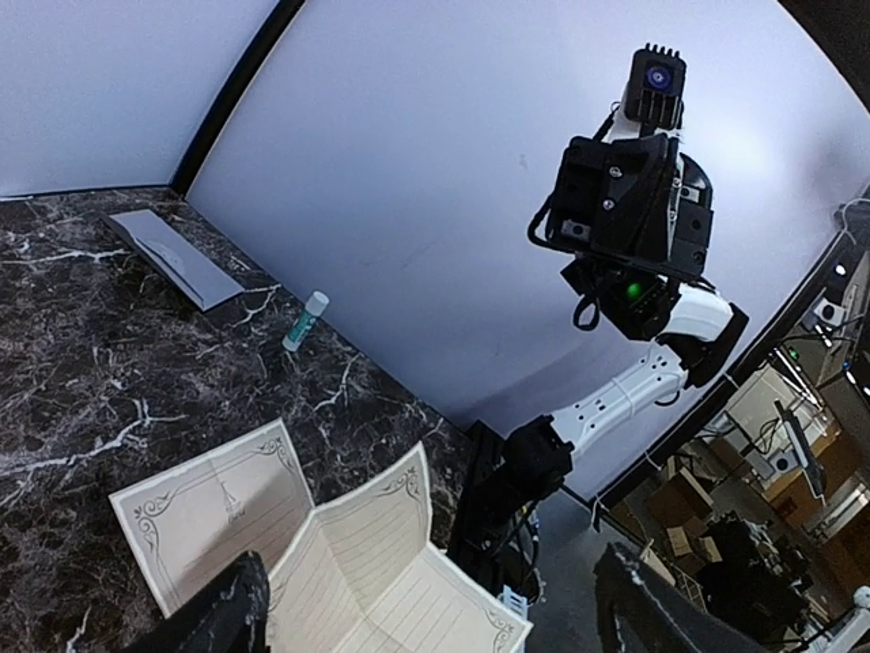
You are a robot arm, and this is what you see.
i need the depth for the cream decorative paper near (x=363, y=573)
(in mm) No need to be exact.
319
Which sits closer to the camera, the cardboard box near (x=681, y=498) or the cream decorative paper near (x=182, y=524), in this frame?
cream decorative paper
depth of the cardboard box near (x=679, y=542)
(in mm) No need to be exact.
2907
